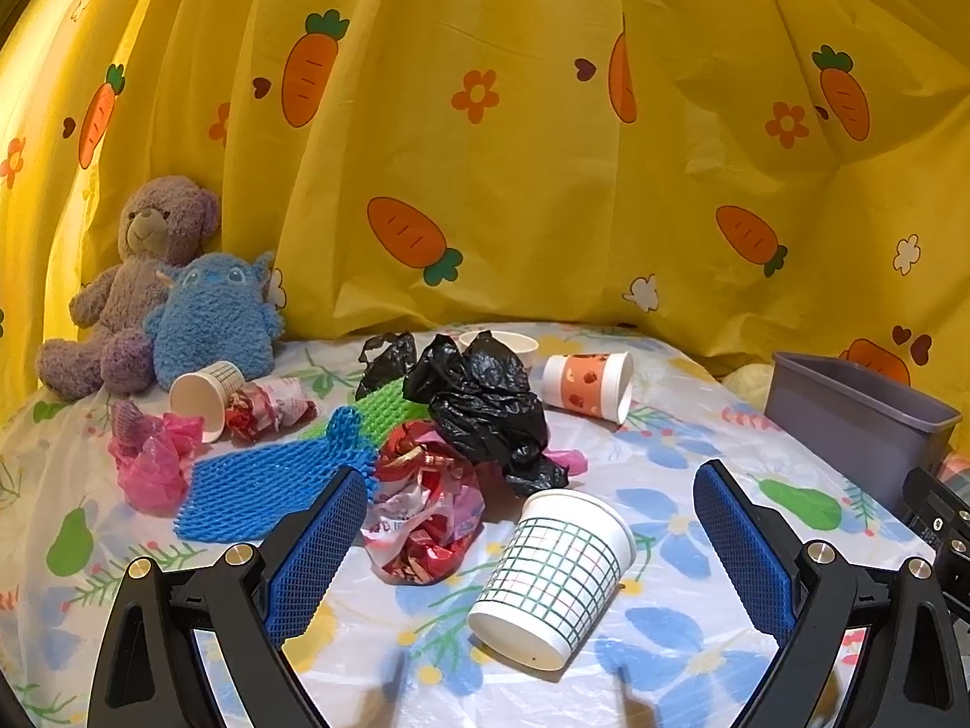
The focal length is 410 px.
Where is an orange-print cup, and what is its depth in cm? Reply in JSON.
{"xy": [593, 385], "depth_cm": 38.0}
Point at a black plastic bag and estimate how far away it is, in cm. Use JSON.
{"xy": [477, 393], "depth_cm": 24.6}
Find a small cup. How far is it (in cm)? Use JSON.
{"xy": [570, 549], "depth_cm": 17.2}
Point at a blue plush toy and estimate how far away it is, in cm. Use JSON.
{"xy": [215, 315], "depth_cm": 38.0}
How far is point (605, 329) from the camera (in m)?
0.612
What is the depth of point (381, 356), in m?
0.303
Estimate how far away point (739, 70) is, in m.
0.472
